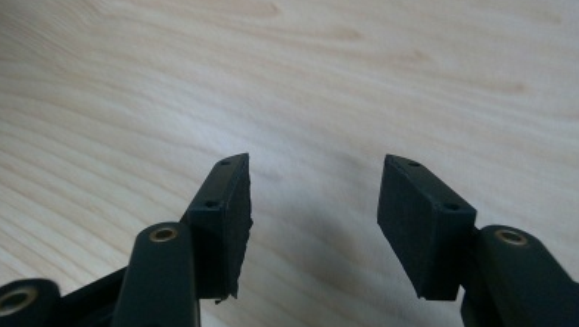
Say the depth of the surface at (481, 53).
approx. 170 millimeters
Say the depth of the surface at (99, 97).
approx. 157 millimeters
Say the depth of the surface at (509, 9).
approx. 184 millimeters
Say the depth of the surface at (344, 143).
approx. 146 millimeters
